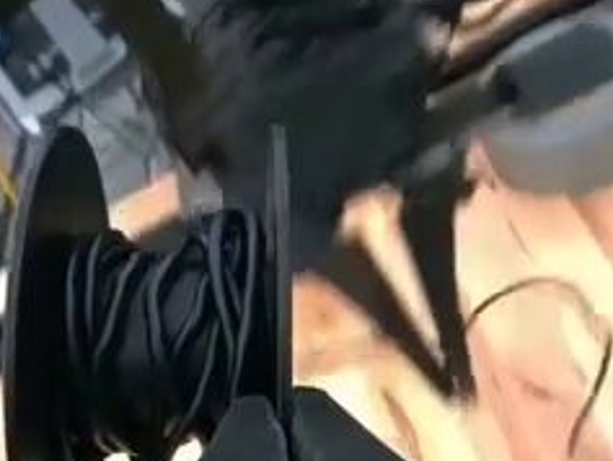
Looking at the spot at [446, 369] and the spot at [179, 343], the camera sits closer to the spot at [179, 343].
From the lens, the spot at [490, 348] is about 55cm away.
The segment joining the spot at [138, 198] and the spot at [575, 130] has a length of 49cm.
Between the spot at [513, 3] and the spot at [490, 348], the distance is 38cm.
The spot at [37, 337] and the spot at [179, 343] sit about 2cm from each other.
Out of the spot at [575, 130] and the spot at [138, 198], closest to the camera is the spot at [575, 130].
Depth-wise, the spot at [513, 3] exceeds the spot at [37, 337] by 67cm.
